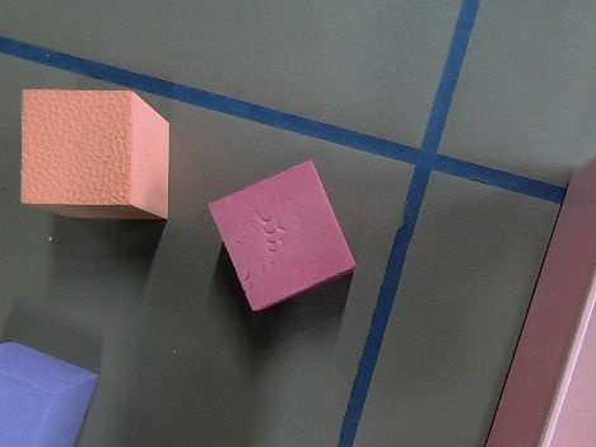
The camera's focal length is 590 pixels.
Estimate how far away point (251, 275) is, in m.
0.311
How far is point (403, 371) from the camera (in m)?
0.369
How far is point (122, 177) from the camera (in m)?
0.311
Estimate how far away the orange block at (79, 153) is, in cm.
32.9
